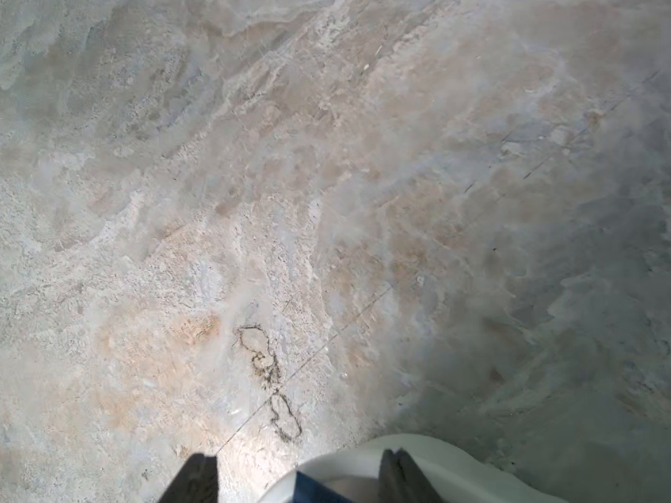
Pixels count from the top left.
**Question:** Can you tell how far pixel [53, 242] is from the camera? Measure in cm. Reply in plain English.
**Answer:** I'd estimate 24.0cm.

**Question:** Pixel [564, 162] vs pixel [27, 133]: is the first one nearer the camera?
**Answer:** Yes.

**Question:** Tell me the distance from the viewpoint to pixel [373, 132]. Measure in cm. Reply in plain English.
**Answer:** Roughly 17.6cm from the viewpoint.

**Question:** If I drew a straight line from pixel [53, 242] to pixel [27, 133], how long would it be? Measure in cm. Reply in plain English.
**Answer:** I get 9.1cm.

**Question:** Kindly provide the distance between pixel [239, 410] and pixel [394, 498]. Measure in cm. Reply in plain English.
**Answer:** approx 11.5cm

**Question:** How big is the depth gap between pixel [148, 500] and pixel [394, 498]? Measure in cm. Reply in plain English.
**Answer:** by 10.7cm

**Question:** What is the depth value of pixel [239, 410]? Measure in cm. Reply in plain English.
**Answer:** Looks like 18.2cm.

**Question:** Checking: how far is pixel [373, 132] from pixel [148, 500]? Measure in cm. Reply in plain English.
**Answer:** That's roughly 20.7cm.

